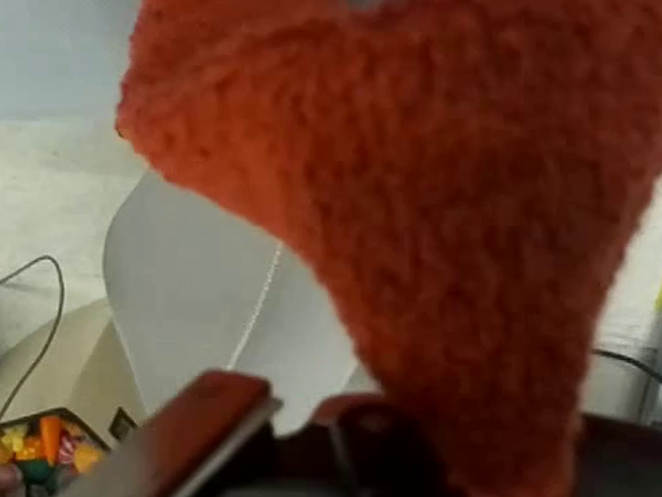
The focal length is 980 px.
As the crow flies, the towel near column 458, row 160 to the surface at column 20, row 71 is 72.2 centimetres.
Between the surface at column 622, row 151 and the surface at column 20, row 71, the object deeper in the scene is the surface at column 20, row 71.
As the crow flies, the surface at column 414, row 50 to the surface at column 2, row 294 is 147.9 centimetres.
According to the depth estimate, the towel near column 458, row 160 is 13.8 centimetres from the camera.
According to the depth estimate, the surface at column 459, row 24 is 13.6 centimetres from the camera.
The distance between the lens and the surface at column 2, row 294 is 151.5 centimetres.
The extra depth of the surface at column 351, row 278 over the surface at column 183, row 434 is 2.4 centimetres.
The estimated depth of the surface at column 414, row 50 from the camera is 13.6 centimetres.
